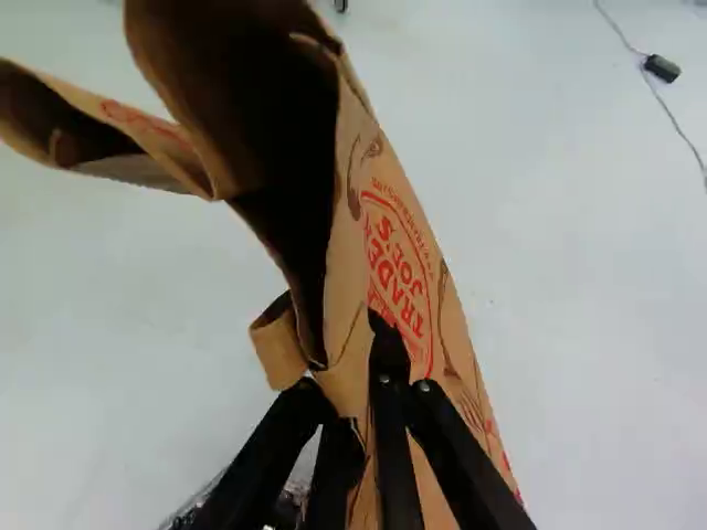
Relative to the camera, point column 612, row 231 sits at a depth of one thousand forty-seven millimetres.
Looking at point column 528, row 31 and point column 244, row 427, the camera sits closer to point column 244, row 427.
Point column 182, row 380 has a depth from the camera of seven hundred eighty-nine millimetres.
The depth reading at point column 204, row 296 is eight hundred sixty-eight millimetres.
